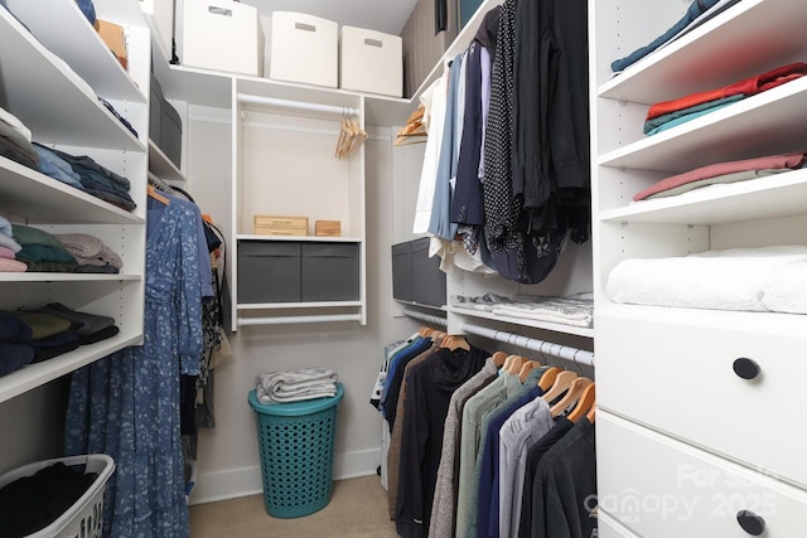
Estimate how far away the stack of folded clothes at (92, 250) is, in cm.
114.8
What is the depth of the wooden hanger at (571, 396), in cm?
111.0
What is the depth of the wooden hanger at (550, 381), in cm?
119.7
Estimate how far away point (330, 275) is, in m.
1.952
